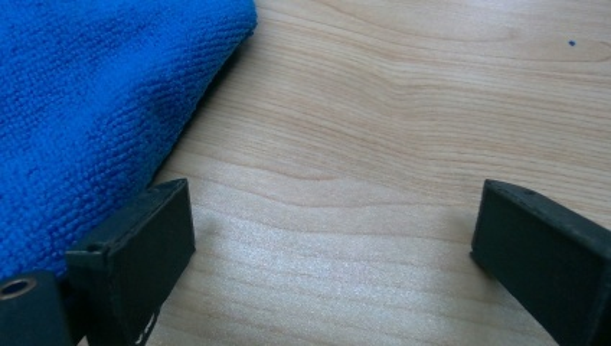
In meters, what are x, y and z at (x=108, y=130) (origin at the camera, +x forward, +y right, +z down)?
(0.082, -0.052, -0.011)

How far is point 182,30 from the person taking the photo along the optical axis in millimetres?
102

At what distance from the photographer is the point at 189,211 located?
0.277 feet

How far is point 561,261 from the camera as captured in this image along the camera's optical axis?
0.202ft

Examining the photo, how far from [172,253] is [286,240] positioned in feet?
0.118

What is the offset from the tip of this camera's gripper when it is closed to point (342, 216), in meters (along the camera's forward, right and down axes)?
(-0.009, 0.004, 0.006)

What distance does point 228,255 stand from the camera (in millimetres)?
98

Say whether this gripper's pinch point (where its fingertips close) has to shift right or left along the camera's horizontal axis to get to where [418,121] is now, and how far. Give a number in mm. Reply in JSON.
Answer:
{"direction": "right", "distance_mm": 35}

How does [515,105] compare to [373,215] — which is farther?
[515,105]

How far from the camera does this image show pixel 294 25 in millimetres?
146

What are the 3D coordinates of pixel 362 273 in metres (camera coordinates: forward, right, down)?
(0.095, 0.018, 0.030)

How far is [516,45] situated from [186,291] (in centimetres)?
16.8

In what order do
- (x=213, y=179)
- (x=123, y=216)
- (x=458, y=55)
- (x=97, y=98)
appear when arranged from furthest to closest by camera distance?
(x=458, y=55) → (x=213, y=179) → (x=97, y=98) → (x=123, y=216)

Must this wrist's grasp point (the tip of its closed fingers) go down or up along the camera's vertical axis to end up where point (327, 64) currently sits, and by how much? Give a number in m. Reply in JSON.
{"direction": "up", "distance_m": 0.055}

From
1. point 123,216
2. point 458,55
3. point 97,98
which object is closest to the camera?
point 123,216

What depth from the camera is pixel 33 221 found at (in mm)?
69

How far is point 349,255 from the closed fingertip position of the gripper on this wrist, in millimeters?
23

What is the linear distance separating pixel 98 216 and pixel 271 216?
0.048m

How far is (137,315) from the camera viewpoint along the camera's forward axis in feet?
0.203

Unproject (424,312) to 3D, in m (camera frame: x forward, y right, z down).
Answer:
(0.090, 0.035, 0.040)

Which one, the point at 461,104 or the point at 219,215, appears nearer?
the point at 219,215

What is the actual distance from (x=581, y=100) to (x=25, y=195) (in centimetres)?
18.9

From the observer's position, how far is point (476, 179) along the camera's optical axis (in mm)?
109

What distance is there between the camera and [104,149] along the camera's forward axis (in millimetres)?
80

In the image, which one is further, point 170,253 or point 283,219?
point 283,219

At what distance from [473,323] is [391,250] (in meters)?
0.030
